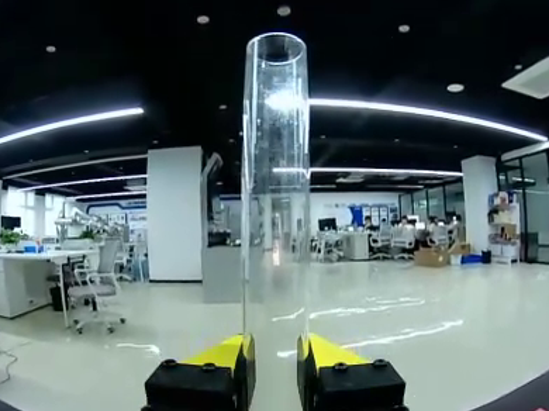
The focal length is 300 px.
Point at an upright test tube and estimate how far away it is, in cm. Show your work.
Pixel: (276, 185)
Edge pixels: (244, 278), (312, 277)
Span in pixels = √((312 − 244)² + (278 − 277)²) = 68 px
True span ≈ 2.2 cm
Depth = focal length × true span / span in pixels = 300 × 2.2 / 68 = 9.7 cm
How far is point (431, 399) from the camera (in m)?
1.438
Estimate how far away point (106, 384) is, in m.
1.479
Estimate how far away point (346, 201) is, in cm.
564.8
